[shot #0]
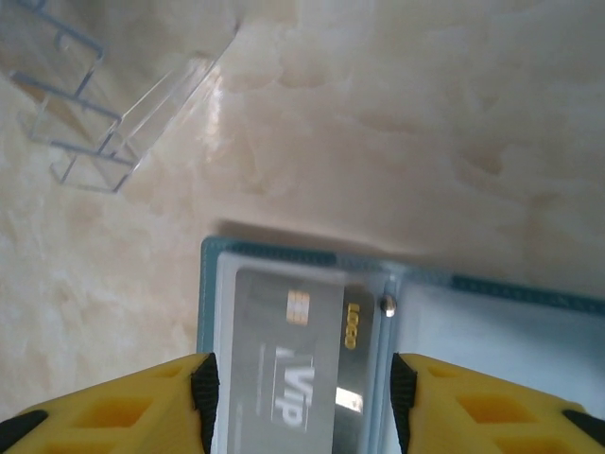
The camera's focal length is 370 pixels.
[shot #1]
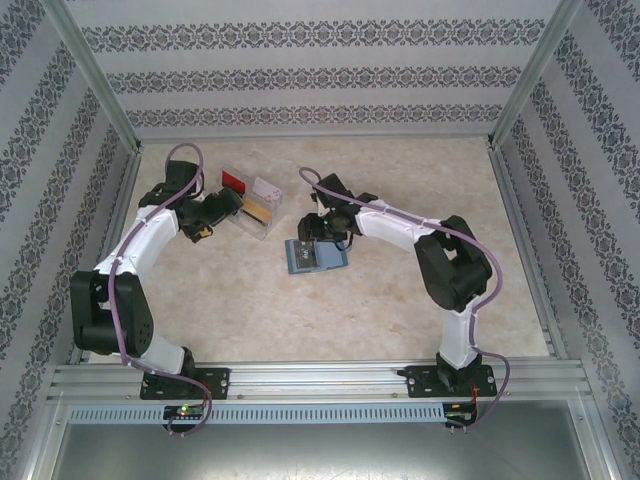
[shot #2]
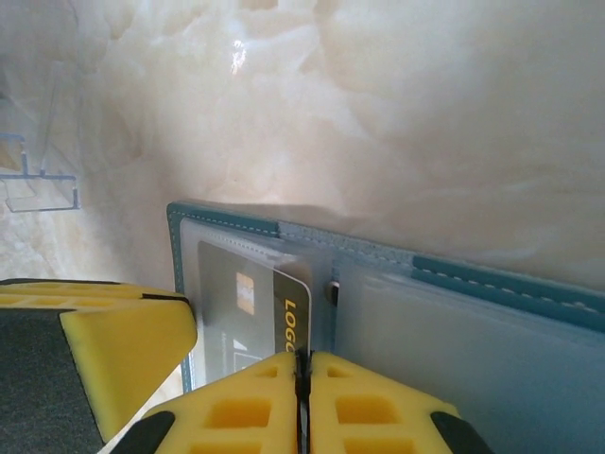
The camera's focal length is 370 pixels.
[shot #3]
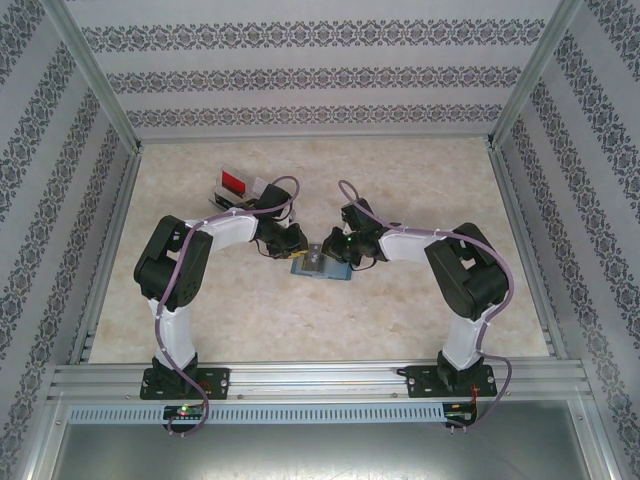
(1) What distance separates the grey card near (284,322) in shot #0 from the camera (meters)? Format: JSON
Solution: {"value_m": 0.14}
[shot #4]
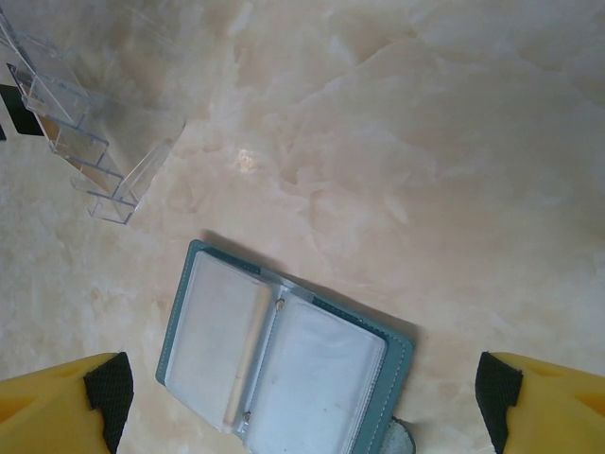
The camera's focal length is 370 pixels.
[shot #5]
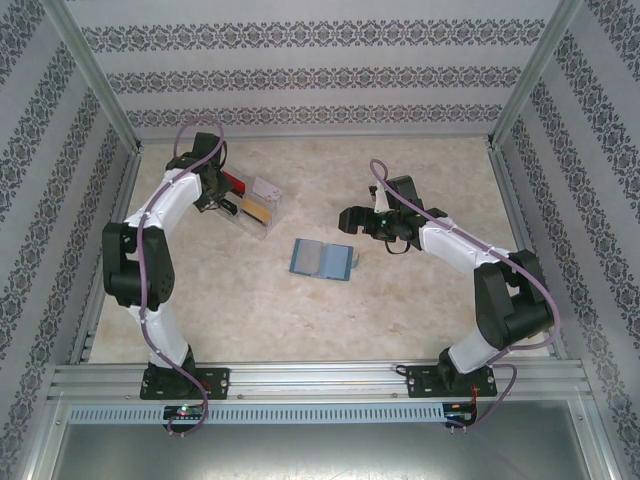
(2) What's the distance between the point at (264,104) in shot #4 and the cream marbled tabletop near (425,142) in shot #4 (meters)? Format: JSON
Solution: {"value_m": 0.11}
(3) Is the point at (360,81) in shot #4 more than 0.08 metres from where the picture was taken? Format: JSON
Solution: {"value": true}
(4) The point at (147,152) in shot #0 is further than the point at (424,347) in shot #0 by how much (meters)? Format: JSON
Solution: {"value_m": 0.06}
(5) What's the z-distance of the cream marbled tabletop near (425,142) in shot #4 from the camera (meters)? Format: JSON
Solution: {"value_m": 0.18}
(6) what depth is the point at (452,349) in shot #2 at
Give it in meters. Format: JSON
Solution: {"value_m": 0.08}
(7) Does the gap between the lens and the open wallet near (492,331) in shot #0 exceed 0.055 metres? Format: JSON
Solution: {"value": true}
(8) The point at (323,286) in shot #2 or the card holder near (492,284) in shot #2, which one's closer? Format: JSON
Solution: {"value": "card holder near (492,284) in shot #2"}
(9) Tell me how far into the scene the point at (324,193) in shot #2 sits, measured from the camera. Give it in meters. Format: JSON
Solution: {"value_m": 0.10}
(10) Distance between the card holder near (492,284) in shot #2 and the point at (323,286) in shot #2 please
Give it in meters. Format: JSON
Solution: {"value_m": 0.04}
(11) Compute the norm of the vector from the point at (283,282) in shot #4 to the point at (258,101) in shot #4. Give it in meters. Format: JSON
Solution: {"value_m": 0.12}
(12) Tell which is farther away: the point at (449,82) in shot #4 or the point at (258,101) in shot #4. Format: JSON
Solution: {"value": "point at (258,101) in shot #4"}
